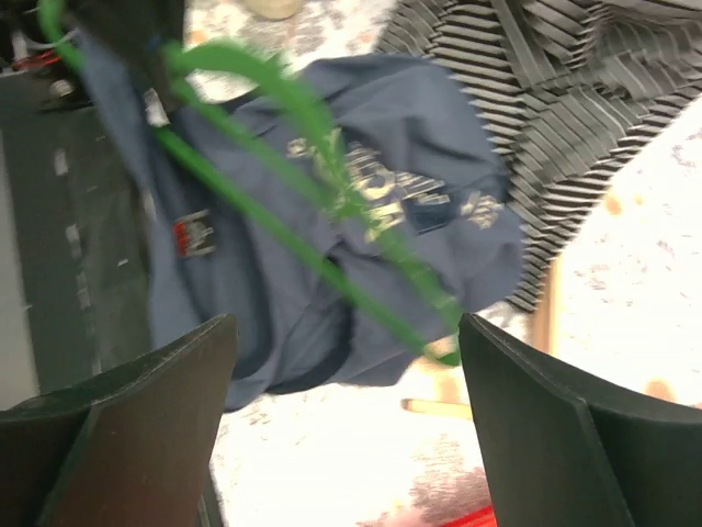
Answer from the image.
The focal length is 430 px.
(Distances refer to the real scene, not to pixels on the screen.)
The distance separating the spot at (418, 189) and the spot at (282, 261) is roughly 0.16 m.
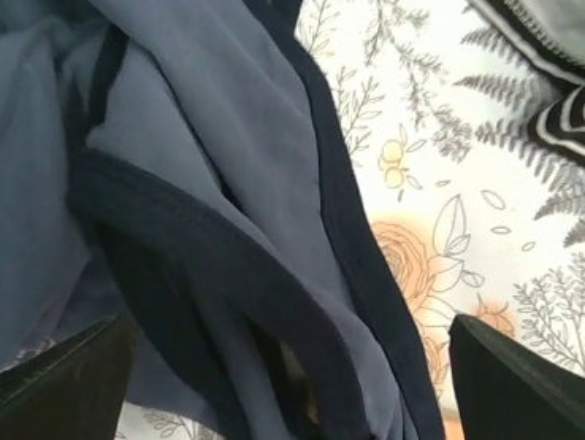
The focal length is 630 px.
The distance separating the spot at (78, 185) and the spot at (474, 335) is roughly 0.11 m.
